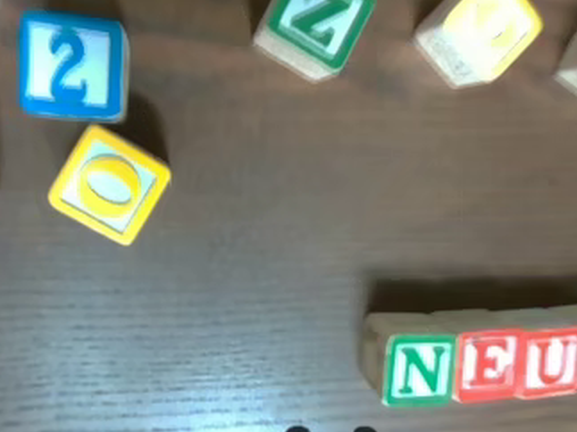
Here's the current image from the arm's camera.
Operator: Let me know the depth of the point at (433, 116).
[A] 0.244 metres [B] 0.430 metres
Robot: A
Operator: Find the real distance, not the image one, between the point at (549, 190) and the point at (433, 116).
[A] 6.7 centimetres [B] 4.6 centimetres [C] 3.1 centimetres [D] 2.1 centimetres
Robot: A
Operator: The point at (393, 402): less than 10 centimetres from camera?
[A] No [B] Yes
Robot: A
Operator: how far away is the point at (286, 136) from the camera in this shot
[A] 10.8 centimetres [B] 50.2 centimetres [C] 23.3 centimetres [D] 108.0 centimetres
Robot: C
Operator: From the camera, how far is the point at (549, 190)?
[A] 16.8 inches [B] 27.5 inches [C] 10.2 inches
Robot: C
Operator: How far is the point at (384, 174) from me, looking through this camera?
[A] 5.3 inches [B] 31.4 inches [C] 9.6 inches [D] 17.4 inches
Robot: C
